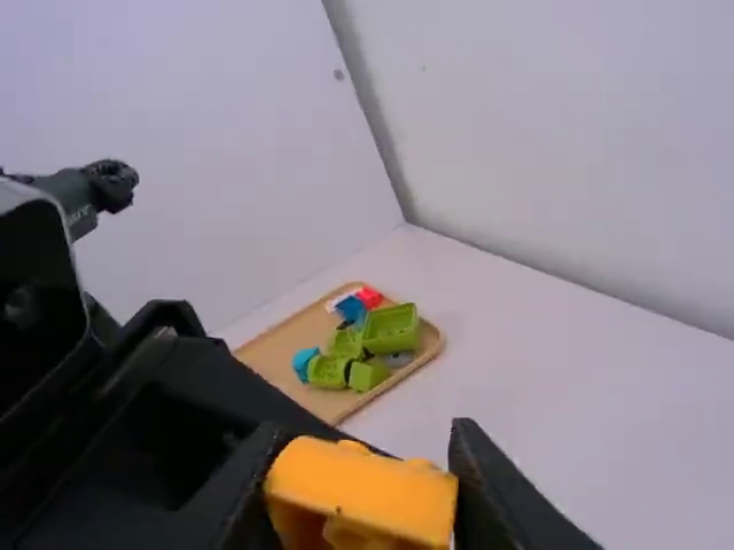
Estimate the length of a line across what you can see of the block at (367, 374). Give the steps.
Actual span ~ 4.9 cm
Edge pixels: (349, 378), (391, 371)
Span in pixels = sqrt((391 - 349)**2 + (378 - 371)**2) = 43 px
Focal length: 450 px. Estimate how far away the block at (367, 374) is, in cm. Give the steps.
Depth = focal length * actual span / span in pixels = 450 * 4.9 / 43 = 51.3 cm
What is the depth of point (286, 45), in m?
0.737
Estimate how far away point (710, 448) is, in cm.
33.0
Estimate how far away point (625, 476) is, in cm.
33.6
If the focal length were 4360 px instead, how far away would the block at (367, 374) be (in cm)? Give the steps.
Depth = focal length * actual span / span in pixels = 4360 * 4.9 / 43 = 496.8 cm
